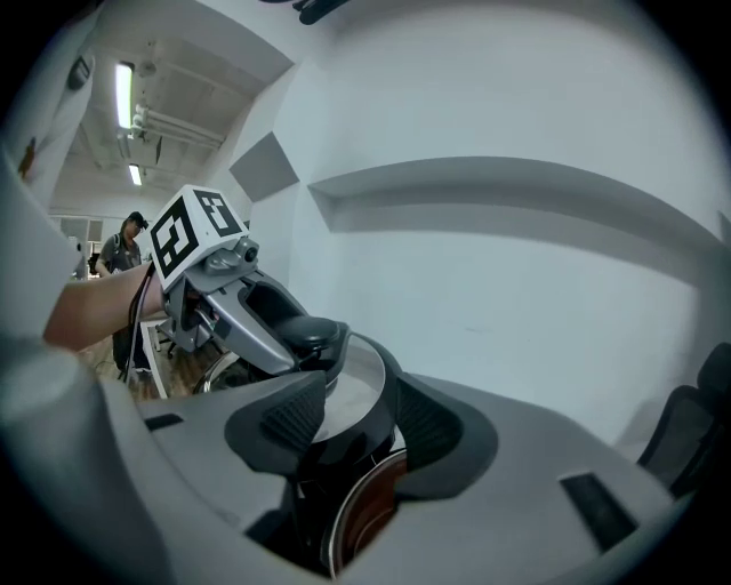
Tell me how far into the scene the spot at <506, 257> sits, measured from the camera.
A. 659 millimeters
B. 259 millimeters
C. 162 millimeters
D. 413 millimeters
D.
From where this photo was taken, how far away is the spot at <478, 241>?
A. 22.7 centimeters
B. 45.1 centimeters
B.
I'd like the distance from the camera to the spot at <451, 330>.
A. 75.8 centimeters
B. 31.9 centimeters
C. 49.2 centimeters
C.
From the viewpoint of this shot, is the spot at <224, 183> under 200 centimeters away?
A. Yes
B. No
A.
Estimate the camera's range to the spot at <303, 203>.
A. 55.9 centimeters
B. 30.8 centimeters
A.
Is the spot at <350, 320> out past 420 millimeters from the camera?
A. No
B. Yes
B.
